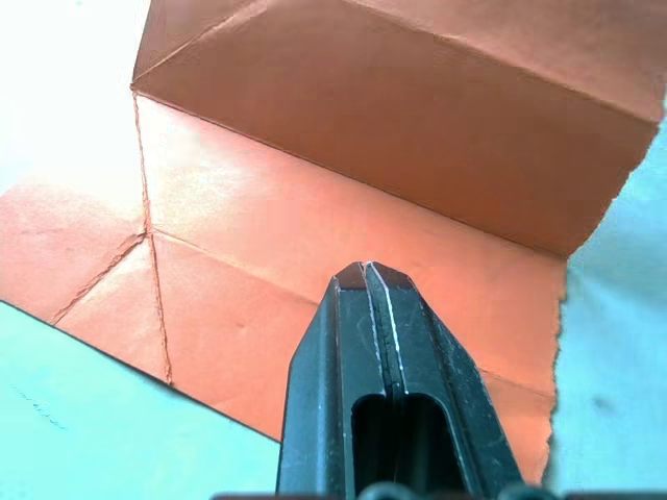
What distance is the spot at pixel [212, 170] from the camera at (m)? 0.124 meters
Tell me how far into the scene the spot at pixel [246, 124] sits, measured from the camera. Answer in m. 0.132 meters
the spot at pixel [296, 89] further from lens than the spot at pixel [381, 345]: Yes
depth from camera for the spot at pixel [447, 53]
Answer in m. 0.108 meters
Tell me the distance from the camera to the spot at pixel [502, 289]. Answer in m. 0.114 meters
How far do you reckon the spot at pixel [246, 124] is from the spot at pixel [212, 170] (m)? 0.020 meters
